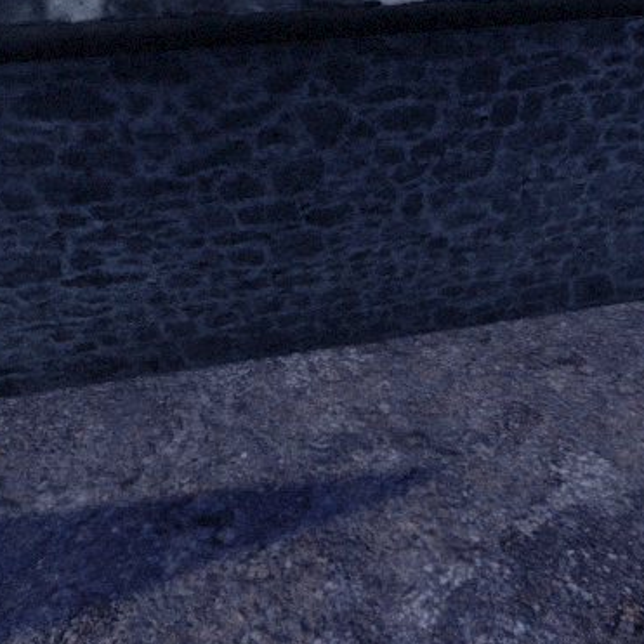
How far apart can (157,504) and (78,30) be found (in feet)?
10.4

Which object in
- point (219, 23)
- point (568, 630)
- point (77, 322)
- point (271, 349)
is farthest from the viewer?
point (271, 349)

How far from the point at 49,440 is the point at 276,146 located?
3008 mm

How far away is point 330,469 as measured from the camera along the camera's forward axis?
420cm

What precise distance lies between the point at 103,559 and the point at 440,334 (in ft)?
11.1

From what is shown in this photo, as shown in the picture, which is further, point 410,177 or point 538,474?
point 410,177

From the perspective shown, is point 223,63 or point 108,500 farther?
point 108,500

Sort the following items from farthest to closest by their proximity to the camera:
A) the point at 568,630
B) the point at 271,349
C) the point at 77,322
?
the point at 271,349 > the point at 77,322 > the point at 568,630

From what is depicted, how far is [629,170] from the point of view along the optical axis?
4.73 m

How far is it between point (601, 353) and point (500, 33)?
9.56 ft

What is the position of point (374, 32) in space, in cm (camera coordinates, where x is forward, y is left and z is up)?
(371, -36, 196)

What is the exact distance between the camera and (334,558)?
3618mm

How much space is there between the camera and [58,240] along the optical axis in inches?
175

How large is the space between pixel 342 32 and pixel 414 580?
141 inches

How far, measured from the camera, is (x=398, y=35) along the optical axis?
3923mm

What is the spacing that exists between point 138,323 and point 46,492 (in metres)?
1.48

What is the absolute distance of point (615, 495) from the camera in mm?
3762

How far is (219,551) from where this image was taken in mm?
3750

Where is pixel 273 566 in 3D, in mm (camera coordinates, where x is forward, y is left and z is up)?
(3616, 299, -1567)

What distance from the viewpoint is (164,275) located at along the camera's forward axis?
15.5ft

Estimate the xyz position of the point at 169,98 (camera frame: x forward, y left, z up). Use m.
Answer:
(3.96, 1.05, 1.57)

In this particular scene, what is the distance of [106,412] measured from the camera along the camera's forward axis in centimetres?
495

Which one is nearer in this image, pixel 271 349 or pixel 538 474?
pixel 538 474
